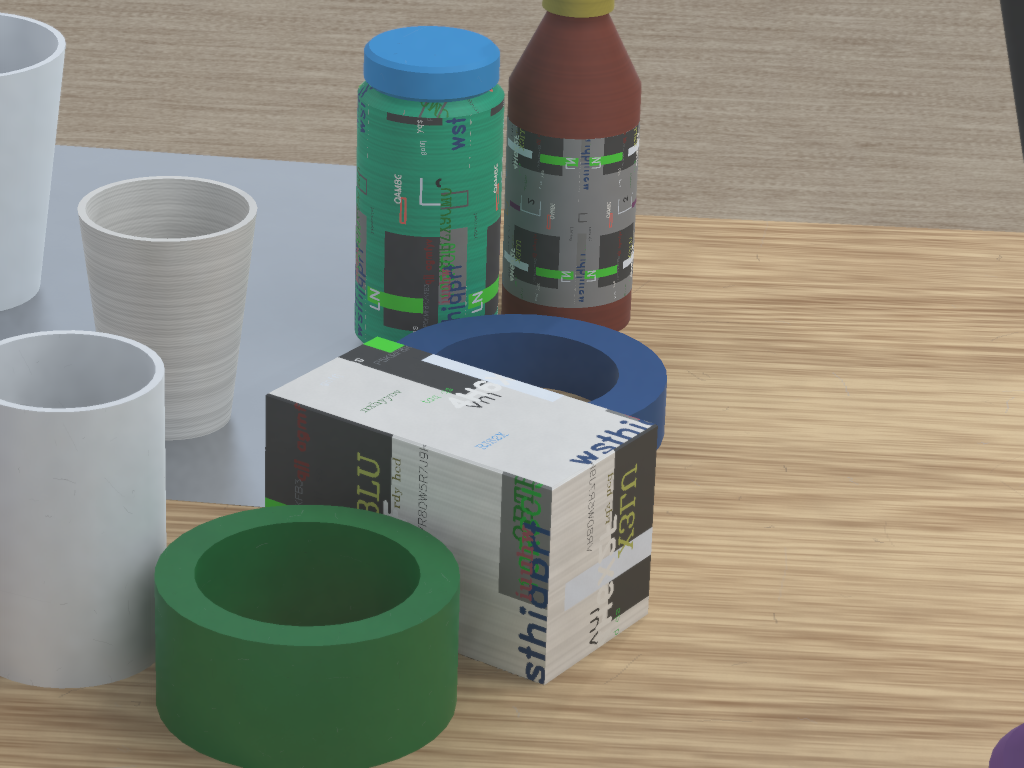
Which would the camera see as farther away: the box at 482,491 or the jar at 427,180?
jar
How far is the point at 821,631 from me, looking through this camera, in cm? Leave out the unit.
124
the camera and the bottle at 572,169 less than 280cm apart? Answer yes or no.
yes
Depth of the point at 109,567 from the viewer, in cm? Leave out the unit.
117
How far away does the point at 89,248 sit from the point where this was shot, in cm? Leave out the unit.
134
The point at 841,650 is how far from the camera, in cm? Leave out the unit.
123
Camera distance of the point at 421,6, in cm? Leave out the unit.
485
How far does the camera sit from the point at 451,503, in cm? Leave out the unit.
119
